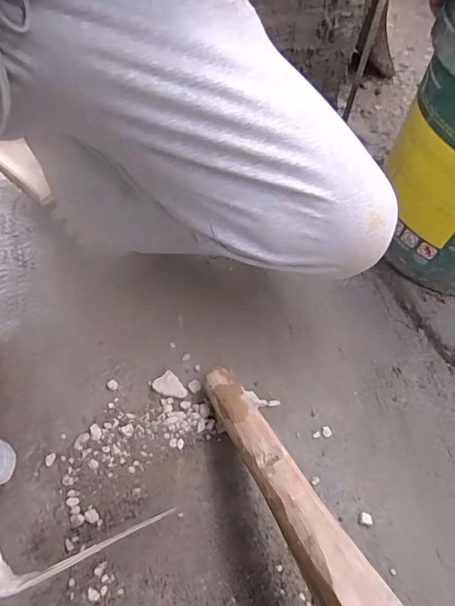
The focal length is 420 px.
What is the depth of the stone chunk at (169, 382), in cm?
53.5
